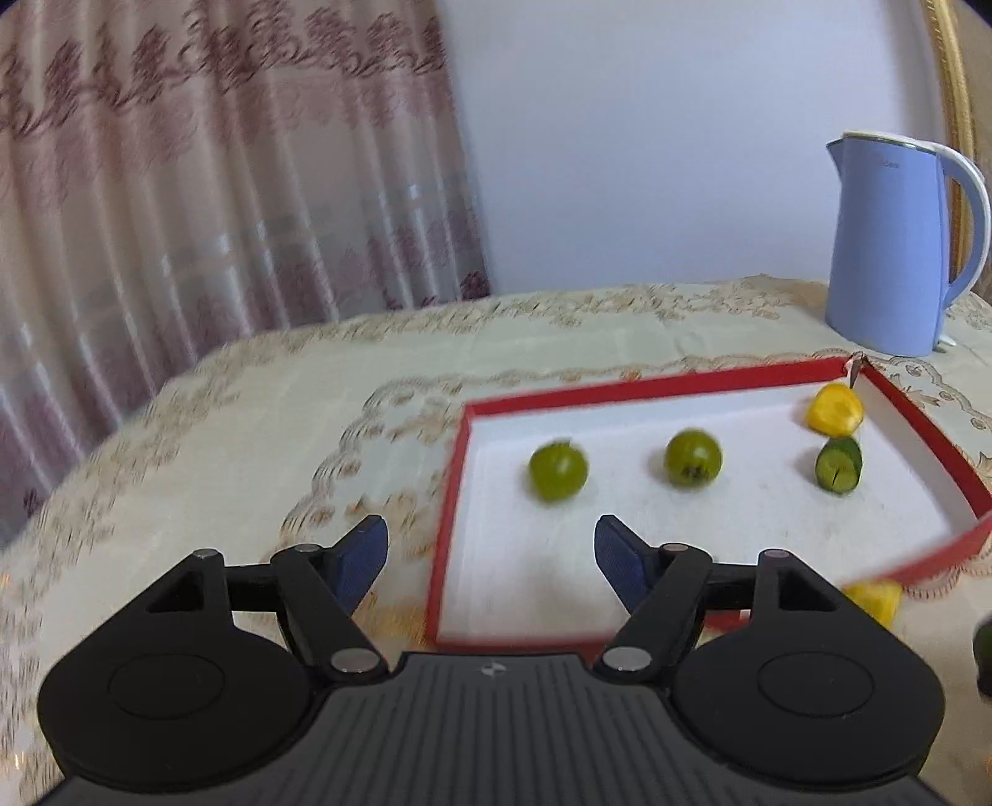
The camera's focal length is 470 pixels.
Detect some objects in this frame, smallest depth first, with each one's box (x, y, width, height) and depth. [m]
green round fruit: [815, 436, 47, 59]; 0.216 m
red and white tray: [427, 358, 565, 293]; 0.230 m
green round fruit: [665, 429, 57, 58]; 0.239 m
green round fruit: [529, 441, 60, 61]; 0.253 m
yellow object: [806, 383, 58, 55]; 0.256 m

